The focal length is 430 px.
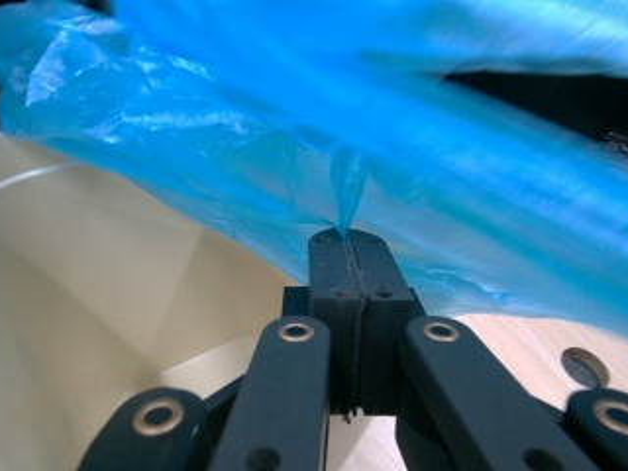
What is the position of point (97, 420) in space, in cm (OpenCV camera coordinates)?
(-15.6, 13.4, 30.2)

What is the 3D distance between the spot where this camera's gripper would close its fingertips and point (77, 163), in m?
0.163

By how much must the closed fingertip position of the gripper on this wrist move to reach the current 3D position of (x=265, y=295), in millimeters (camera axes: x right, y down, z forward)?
(-44, 41, 222)

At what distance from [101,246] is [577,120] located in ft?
6.717

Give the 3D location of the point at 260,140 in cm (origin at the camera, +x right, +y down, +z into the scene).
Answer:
(-1.7, -2.9, 13.0)

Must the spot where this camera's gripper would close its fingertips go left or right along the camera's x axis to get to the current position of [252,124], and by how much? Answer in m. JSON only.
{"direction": "left", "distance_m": 0.025}

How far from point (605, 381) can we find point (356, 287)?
512 mm

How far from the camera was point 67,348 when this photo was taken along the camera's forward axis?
257 mm

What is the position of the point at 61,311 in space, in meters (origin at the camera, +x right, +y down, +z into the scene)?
(-0.147, 0.044, 0.244)

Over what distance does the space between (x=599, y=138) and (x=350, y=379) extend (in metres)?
2.449

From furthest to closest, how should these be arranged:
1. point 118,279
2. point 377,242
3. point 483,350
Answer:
point 118,279 → point 377,242 → point 483,350

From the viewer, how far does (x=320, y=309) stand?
7.9 cm

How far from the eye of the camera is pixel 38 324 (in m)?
0.227

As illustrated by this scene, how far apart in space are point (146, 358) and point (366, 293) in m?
0.288

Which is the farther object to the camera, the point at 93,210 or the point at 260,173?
the point at 93,210

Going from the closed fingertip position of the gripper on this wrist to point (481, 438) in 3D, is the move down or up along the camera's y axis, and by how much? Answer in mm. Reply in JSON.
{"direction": "down", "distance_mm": 18}

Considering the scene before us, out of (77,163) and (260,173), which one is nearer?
(260,173)

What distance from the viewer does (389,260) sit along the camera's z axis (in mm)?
94

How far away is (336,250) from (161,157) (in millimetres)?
79

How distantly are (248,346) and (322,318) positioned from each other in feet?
0.988

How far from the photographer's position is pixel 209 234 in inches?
11.07

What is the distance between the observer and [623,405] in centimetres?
5.9

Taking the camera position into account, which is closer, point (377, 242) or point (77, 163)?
point (377, 242)

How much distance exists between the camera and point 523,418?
0.176 feet

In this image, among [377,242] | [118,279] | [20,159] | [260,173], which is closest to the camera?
[377,242]

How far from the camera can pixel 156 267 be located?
0.907 ft

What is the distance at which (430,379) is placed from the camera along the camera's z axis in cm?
6.2
